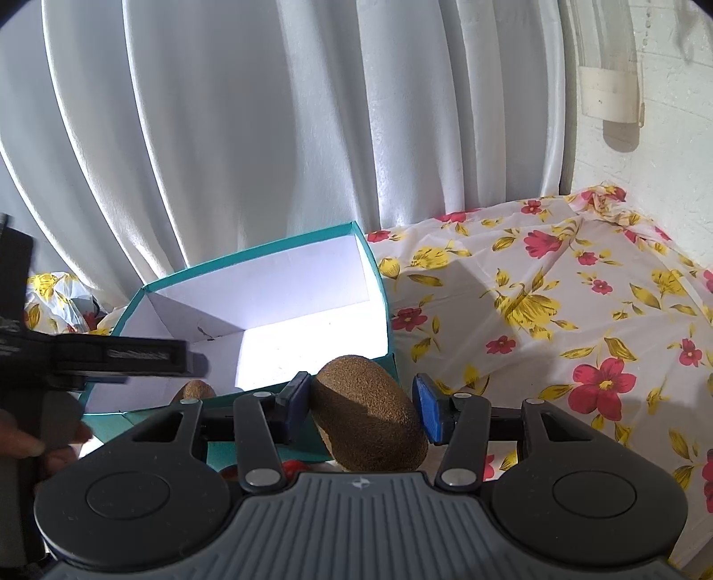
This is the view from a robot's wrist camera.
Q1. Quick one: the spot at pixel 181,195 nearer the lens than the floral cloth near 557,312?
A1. No

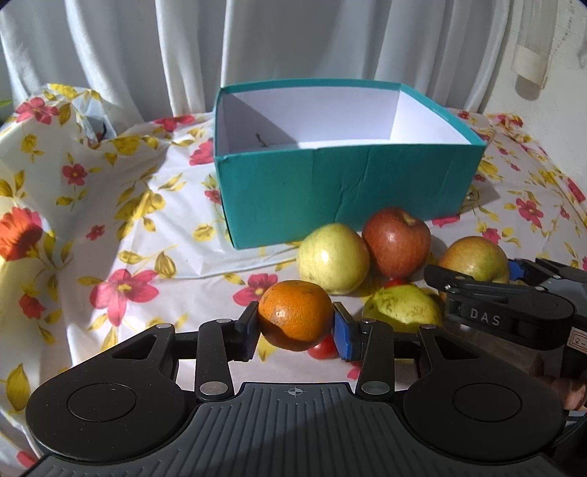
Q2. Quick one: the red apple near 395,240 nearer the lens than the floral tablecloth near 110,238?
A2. Yes

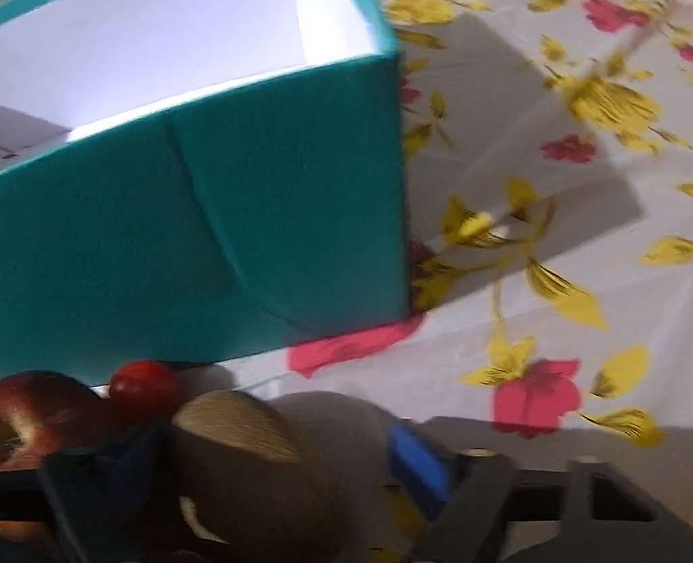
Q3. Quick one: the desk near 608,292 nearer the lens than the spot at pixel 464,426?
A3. No

